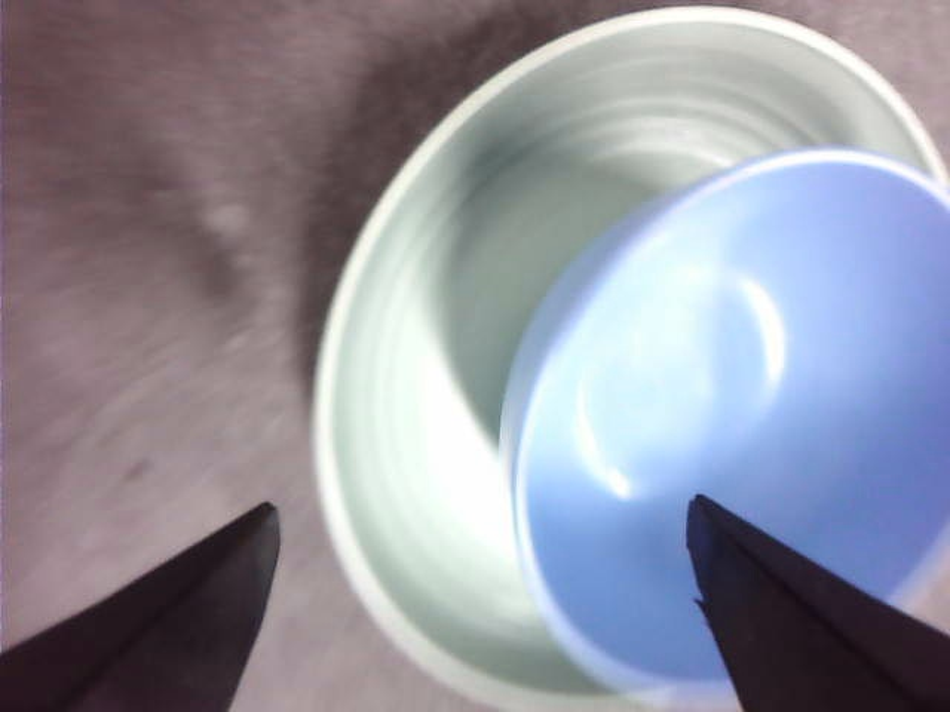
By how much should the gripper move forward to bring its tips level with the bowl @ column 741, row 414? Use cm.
8.4 cm
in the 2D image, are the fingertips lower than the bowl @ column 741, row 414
yes
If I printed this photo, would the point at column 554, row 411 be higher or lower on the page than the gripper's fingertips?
higher
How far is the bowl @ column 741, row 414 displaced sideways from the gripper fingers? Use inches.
3.1 in right
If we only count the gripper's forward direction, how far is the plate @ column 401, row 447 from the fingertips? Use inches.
2.3 in
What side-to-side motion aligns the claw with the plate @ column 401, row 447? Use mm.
24 mm left
